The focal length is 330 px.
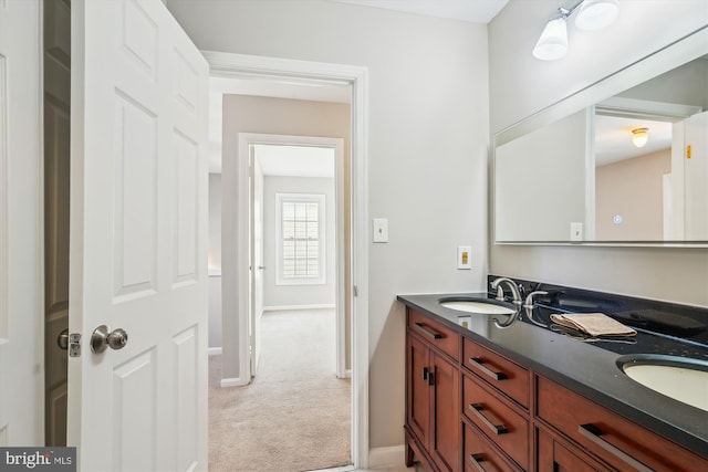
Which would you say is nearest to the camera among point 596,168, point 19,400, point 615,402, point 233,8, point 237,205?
point 615,402

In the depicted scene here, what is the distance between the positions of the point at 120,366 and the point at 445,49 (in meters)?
2.15

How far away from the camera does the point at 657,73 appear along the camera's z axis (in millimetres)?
1104

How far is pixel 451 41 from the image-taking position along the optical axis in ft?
6.36

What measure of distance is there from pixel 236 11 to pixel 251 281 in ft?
6.57

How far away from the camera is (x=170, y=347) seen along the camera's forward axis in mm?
1309

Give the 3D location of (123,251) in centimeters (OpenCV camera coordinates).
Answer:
(-74, 5, 105)

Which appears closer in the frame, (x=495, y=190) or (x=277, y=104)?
(x=495, y=190)

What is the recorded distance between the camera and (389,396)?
6.00ft

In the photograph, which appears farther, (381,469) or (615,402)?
(381,469)

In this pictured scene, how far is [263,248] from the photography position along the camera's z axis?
6.00m

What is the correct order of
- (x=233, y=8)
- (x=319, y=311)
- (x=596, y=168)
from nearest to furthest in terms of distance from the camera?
(x=596, y=168) → (x=233, y=8) → (x=319, y=311)

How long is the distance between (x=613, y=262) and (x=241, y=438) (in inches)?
85.9

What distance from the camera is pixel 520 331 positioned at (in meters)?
1.13

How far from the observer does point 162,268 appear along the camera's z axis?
1.24m

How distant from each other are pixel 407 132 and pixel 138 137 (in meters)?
1.30

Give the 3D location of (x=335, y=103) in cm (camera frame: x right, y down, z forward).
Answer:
(-17, -120, 299)

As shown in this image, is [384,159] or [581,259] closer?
[581,259]

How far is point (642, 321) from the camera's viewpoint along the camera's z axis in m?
1.15

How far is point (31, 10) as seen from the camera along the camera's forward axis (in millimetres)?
906

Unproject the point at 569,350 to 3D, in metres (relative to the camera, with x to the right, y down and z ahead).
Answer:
(0.59, 0.32, 0.91)

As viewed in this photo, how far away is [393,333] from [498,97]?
1.48 metres

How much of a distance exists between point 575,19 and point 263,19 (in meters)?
1.45
